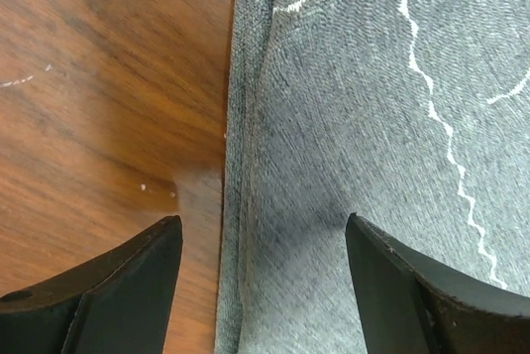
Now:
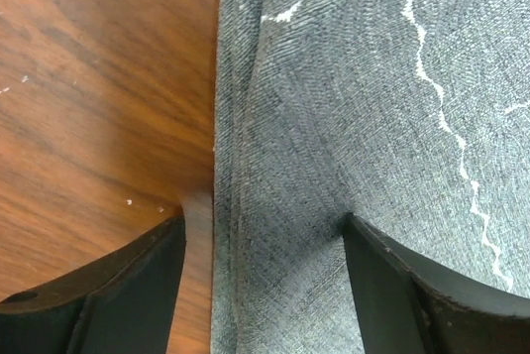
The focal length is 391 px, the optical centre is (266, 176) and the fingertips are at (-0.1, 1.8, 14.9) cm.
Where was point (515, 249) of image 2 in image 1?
[498, 229]
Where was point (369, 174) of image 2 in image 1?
[366, 160]
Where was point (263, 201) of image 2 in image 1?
[271, 182]
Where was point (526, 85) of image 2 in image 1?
[508, 77]
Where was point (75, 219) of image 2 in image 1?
[91, 204]
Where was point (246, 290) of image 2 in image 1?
[252, 270]
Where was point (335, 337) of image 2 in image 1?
[334, 318]
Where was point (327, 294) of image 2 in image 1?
[327, 278]
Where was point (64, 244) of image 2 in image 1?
[79, 229]
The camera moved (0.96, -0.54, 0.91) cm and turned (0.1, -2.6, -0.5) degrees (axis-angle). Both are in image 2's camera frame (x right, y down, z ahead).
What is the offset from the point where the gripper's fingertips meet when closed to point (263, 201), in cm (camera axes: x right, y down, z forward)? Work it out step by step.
In image 1: (271, 182)
Lens distortion: small
With the camera's turn undone = (271, 182) rotated by (-0.1, 2.6, 0.5) degrees = (289, 183)
Parallax in x = 289 - 263 = 26 px
Pixels from centre = 289 - 266 = 23 px
Depth = (focal length * move right - pixels from centre * move ahead) / parallax = (391 * 0.96 - 23 * 0.91) / 26 = (375.36 - 20.93) / 26 = 354.43 / 26 = 13.6 cm
Right of the camera = (x - centre x) * depth / focal length = (263 - 266) * 13.6 / 391 = -0.1 cm
Down from the camera = (y - centre y) * depth / focal length = (201 - 176) * 13.6 / 391 = 0.9 cm
Offset = (right, down, depth) - fingertips = (-0.1, 0.9, 13.6) - (-0.1, 1.8, 14.9) = (0.0, -0.9, -1.3) cm
Would closing now pinch that exact spot? maybe
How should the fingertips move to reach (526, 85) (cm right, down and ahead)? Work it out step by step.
In image 1: (508, 77)
Lens distortion: small
With the camera's turn undone = (508, 77) rotated by (-0.1, 2.6, 0.5) degrees = (534, 77)
Parallax in x = 534 - 526 = 8 px, too small to triangulate
Estimated depth ≈ 13.3 cm
Right of the camera ≈ 9.0 cm
Down from the camera ≈ -3.1 cm
Offset = (right, down, depth) - fingertips = (9.0, -3.1, 13.3) - (-0.1, 1.8, 14.9) = (9.1, -4.9, -1.6) cm
Would closing now pinch that exact spot? no
